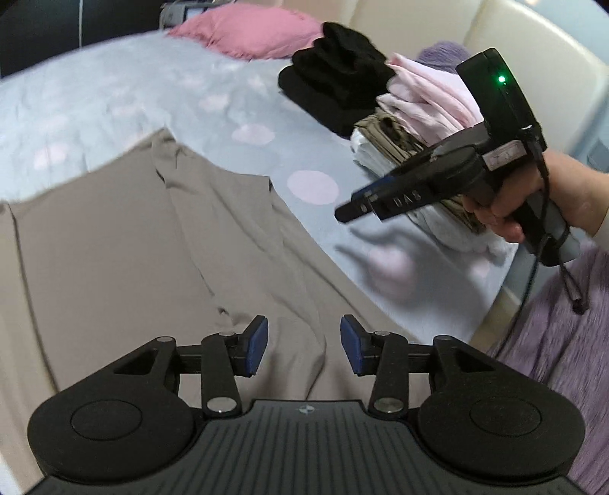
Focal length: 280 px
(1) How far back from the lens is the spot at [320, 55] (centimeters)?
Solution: around 43.5 centimeters
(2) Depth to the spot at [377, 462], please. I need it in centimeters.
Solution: around 4.4 centimeters
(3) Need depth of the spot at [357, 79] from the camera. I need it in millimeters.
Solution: around 411 millimeters
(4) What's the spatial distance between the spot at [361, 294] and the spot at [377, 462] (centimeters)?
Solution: around 23.6 centimeters
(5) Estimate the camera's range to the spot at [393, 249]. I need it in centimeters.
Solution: around 33.4 centimeters
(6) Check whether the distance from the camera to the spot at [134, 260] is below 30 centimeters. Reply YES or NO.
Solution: YES
